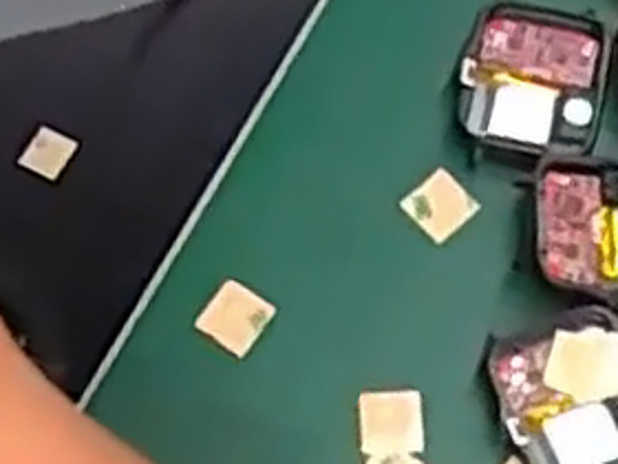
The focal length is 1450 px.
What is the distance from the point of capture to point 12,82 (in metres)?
0.513

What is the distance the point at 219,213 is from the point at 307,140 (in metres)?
0.031

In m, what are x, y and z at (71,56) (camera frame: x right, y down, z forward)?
(-0.083, -0.062, 0.518)

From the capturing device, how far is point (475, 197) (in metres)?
0.382

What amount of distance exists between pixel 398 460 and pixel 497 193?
7.5cm

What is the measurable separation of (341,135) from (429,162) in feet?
0.082

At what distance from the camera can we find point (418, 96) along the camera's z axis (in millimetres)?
390

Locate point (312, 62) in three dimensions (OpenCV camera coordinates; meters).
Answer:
(0.001, -0.046, 0.402)

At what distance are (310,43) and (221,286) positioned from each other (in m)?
0.076

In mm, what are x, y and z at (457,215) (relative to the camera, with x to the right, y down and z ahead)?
(39, -4, 380)

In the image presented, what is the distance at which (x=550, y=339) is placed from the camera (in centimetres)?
35.9

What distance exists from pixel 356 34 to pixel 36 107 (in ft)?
0.503

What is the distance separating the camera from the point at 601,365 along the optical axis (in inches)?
13.96

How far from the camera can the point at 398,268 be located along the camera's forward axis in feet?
1.234

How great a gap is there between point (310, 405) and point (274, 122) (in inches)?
3.15

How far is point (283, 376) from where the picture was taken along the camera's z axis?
0.366 metres

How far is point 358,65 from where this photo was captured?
39.9 centimetres

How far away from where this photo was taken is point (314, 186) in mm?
386
